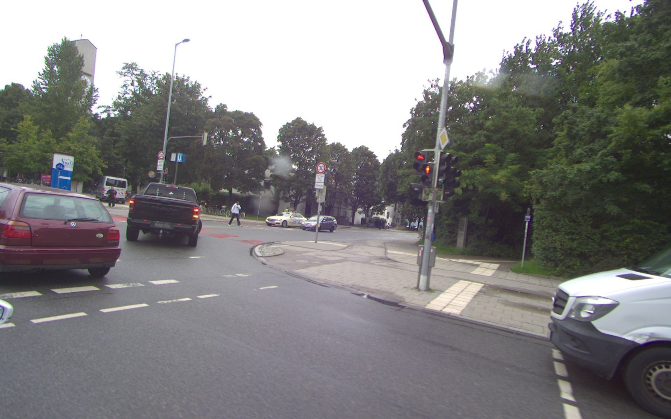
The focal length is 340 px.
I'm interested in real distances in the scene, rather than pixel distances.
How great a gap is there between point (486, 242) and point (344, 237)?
10.3 metres

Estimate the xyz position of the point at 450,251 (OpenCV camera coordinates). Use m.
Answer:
(6.58, 1.81, 19.95)

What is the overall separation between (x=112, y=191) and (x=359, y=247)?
20651 mm

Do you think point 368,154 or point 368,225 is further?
point 368,225

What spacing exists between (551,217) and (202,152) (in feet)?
116

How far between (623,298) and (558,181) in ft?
35.5

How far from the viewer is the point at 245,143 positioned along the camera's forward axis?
39391mm

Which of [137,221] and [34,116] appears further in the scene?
[34,116]

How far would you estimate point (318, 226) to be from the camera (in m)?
29.8

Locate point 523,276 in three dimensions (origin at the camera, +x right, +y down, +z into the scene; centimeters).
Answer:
(699, 207, 1291)

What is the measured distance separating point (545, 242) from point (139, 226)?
14.9 meters

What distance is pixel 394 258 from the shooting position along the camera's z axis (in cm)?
1489

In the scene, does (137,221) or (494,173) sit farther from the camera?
(494,173)

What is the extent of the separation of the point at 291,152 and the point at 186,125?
12.2m

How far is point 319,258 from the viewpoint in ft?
40.8

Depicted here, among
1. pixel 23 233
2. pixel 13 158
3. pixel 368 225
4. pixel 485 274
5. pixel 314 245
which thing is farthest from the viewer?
pixel 368 225

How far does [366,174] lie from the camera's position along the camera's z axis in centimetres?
5742

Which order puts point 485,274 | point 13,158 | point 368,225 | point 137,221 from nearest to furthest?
1. point 137,221
2. point 485,274
3. point 13,158
4. point 368,225

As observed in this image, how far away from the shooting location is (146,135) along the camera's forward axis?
125 feet

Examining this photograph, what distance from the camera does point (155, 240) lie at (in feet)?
38.5

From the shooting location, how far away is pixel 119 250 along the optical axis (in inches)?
213

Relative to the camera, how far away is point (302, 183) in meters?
48.9

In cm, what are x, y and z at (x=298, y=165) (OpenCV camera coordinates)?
(-483, -644, 4294)
